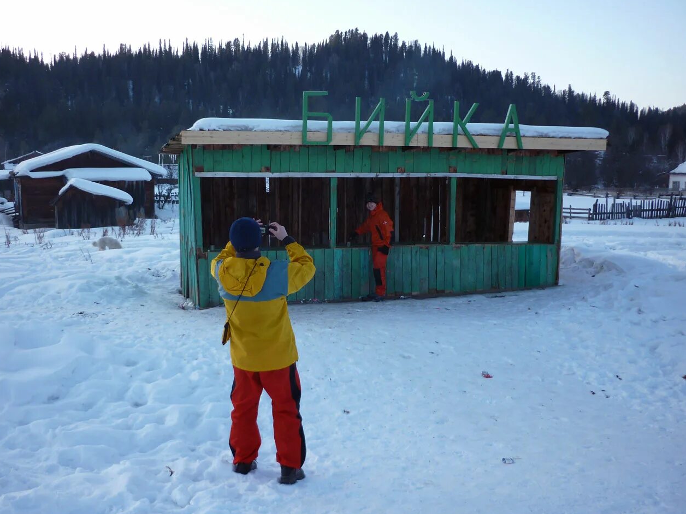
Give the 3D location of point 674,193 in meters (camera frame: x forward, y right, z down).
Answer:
(50.04, 29.82, -5.72)

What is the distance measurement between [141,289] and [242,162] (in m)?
3.17

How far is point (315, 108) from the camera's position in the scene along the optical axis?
242 feet

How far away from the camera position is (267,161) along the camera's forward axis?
8.23 meters

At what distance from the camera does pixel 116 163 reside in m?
28.8

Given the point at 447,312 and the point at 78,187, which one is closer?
the point at 447,312

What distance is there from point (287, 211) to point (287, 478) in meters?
7.04

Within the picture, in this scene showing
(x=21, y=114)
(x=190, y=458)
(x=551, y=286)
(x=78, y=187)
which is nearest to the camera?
(x=190, y=458)

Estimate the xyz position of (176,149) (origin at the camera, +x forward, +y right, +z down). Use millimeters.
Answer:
(9136, -2736, -1766)

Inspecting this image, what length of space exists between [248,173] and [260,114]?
7142cm

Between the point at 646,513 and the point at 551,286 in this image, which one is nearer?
the point at 646,513

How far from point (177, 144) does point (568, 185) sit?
61019 millimetres

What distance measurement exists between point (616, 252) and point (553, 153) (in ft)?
9.94

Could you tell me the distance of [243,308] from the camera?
351 cm

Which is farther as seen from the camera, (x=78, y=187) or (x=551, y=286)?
(x=78, y=187)

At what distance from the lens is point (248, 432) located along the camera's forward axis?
3.65 metres

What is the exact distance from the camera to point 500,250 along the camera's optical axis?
937 centimetres

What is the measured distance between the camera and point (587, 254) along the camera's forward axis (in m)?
10.7

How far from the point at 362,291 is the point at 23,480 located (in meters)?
6.00

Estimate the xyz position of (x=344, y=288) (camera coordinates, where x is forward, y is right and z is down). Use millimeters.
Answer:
(8804, 30, 497)

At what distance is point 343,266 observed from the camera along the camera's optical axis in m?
8.77

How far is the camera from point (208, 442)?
13.8 ft

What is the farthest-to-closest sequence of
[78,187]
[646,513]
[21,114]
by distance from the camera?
[21,114] > [78,187] > [646,513]
